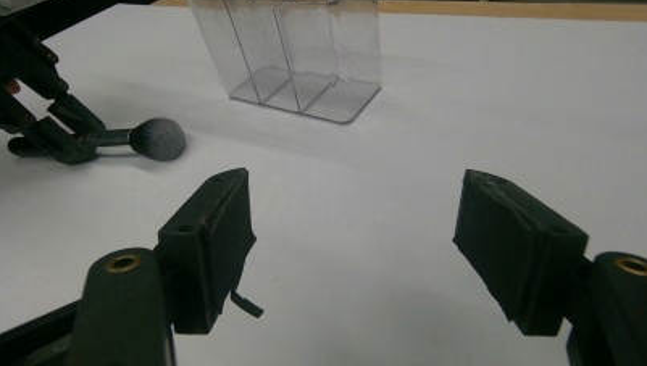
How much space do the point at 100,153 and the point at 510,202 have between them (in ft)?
0.982

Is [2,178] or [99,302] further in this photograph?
[2,178]

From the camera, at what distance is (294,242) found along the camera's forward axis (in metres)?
0.191

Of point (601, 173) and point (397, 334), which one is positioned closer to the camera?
point (397, 334)

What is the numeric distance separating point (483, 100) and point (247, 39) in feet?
0.566

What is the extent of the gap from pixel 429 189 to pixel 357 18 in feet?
0.376

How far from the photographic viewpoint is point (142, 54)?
1.377 ft

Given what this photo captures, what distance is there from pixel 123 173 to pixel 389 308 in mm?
215

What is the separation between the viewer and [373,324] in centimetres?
15.2

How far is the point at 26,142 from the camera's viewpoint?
11.09 inches

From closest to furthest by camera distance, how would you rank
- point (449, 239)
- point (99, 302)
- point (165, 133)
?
point (99, 302)
point (449, 239)
point (165, 133)

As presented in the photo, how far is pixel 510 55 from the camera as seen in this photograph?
28.6 cm

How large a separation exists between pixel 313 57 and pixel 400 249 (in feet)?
0.429

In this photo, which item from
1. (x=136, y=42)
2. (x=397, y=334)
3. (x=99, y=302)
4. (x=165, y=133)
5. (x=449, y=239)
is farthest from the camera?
(x=136, y=42)

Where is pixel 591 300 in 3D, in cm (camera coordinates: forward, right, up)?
(6.5, 5.0, -2.2)

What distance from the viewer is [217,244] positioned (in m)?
0.076

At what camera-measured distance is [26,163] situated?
289mm

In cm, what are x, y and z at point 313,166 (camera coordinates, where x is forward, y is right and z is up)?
(23.0, -0.6, 1.0)

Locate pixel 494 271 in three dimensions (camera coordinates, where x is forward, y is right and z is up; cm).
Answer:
(8.6, 4.2, -2.2)

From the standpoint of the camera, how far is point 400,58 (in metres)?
0.311

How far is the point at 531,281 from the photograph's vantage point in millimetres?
73

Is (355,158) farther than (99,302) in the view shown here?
Yes

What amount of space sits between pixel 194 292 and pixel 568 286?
76 millimetres
